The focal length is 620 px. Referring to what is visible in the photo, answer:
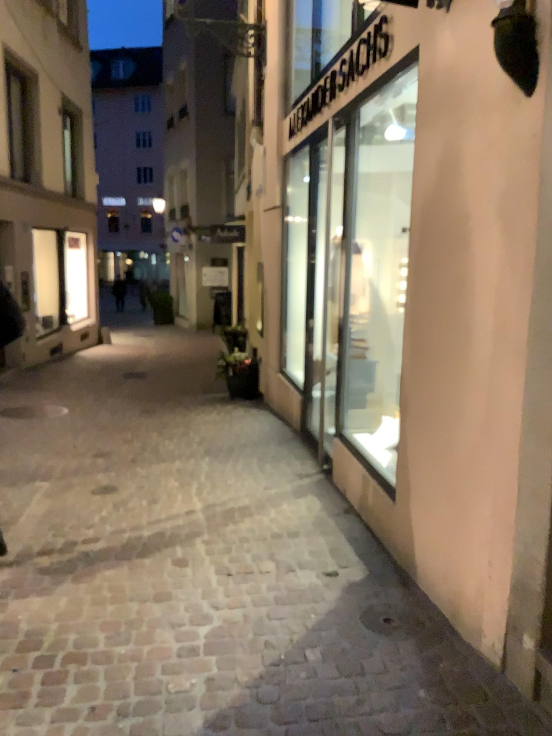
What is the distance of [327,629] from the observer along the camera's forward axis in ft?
8.05

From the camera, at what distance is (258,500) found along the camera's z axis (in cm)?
387

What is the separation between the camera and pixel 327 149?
4.12 metres

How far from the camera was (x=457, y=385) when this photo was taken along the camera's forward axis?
246 centimetres

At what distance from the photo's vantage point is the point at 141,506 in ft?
12.5

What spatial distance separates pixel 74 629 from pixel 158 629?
1.08 feet

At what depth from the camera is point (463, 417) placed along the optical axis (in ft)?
7.91

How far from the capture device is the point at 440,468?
262 cm

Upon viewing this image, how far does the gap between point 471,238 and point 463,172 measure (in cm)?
27

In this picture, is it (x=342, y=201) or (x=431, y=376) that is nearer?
(x=431, y=376)

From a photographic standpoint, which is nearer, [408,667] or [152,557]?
[408,667]

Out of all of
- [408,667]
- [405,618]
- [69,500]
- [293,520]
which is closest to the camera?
[408,667]

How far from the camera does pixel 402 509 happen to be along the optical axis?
300cm

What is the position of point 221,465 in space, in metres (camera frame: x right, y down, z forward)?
(-0.39, 0.78, 4.56)

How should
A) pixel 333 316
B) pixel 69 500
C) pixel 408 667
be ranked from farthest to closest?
pixel 333 316
pixel 69 500
pixel 408 667

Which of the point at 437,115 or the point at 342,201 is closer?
the point at 437,115

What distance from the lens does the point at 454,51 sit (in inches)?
95.4

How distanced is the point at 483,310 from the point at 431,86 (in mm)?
1101

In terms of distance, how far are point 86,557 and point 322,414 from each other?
6.37 feet

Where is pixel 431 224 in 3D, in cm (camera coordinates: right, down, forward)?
(67, -58, 266)

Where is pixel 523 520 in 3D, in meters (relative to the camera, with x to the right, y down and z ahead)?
(0.81, 0.52, 2.01)

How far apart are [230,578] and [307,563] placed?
1.32 ft

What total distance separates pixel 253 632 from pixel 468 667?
81 centimetres
